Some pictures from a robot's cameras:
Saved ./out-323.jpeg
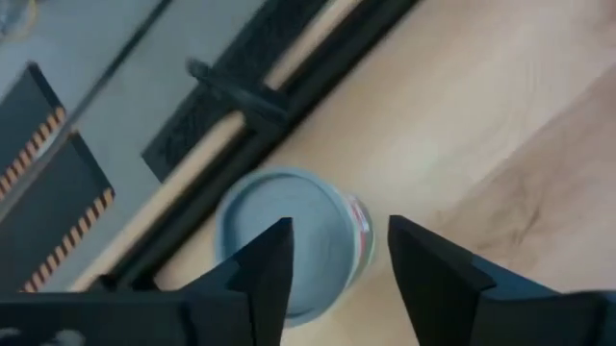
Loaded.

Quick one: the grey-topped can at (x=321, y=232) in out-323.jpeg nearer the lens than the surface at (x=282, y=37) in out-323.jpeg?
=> Yes.
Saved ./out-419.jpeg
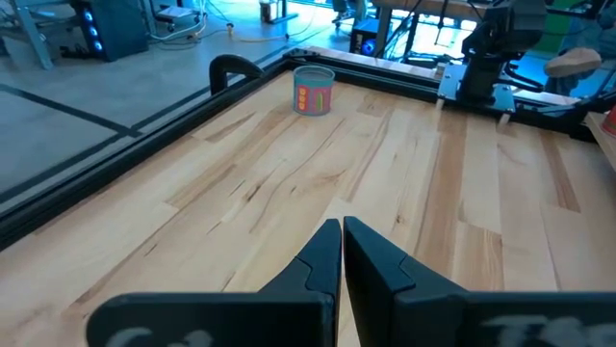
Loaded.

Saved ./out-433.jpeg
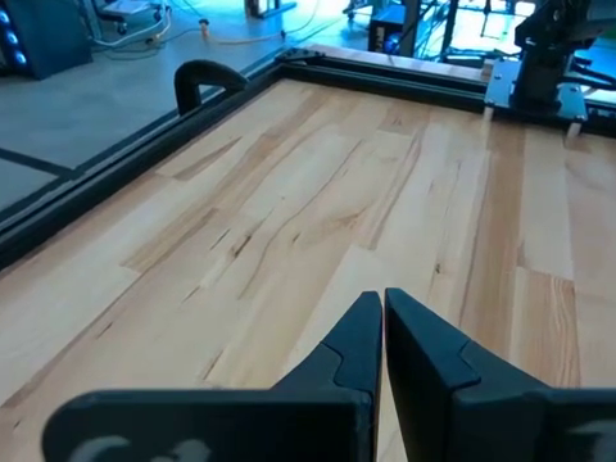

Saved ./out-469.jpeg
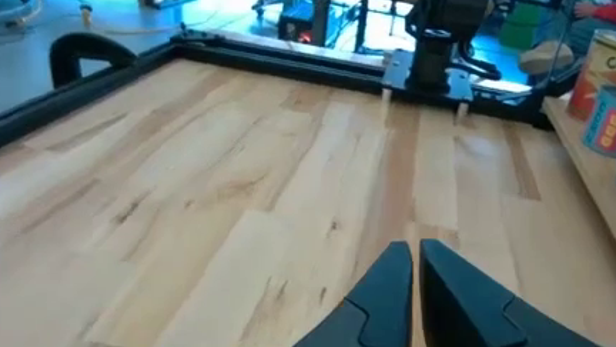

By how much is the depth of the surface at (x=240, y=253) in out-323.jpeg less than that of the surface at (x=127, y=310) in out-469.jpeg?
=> 21.4 centimeters.
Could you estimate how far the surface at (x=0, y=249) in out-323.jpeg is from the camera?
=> 61.3 centimeters.
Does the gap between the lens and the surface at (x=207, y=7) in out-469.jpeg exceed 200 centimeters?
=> Yes.
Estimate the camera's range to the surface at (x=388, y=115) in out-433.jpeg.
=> 54.1 centimeters.
